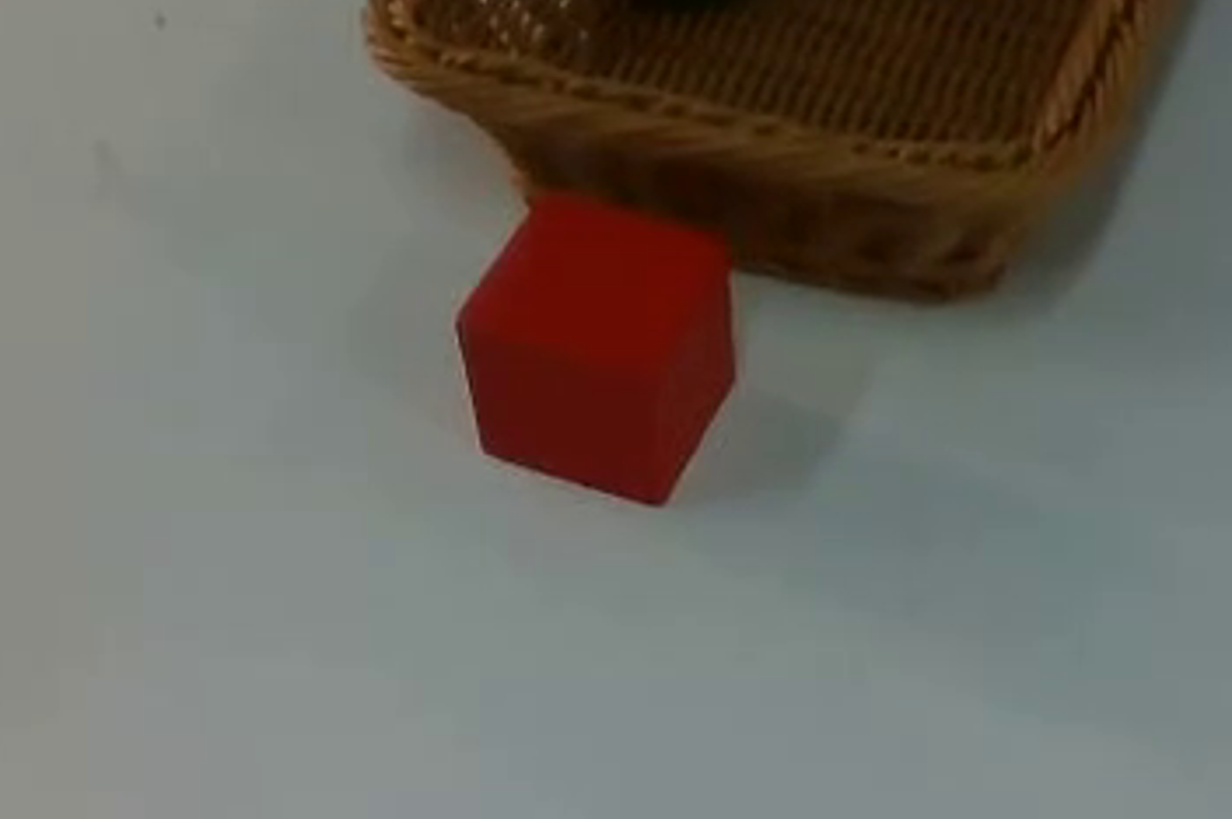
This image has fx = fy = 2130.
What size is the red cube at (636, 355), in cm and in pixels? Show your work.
Real size: about 6.8 cm
Edge pixels: (467, 304), (728, 384)
Apparent size = sqrt((728 - 467)^2 + (384 - 304)^2) = 273 px
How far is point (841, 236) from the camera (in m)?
0.529
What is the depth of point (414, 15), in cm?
54.0
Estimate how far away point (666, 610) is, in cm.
48.8
